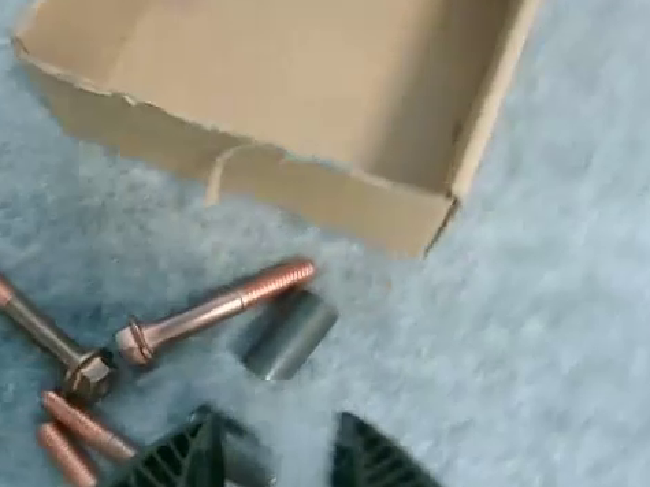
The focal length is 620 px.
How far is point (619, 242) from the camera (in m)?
0.226
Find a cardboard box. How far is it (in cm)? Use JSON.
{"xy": [341, 106], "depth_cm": 24.3}
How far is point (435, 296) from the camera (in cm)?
22.3
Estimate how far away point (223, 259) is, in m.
0.230
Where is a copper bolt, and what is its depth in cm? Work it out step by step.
Location: (140, 341)
Edge pixels: (121, 351), (298, 258)
Span in pixels = √((298 − 121)² + (351 − 258)²) = 200 px
Actual span ≈ 7.1 cm
Distance from the camera = focal length × actual span ÷ span in pixels = 620 × 7.1 ÷ 200 = 22.0 cm
